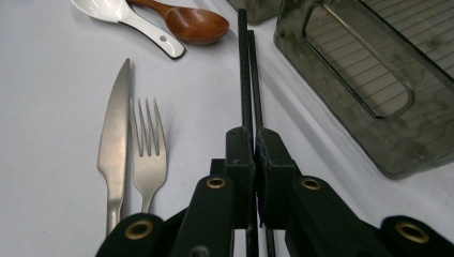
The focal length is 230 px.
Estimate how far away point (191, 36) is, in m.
0.201
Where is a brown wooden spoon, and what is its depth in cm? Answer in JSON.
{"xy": [196, 25], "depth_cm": 20.5}
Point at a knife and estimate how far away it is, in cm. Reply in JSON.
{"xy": [114, 136], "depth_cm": 17.0}
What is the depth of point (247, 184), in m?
0.074
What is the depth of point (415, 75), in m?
0.110
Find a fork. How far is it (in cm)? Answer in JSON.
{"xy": [150, 155], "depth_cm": 16.4}
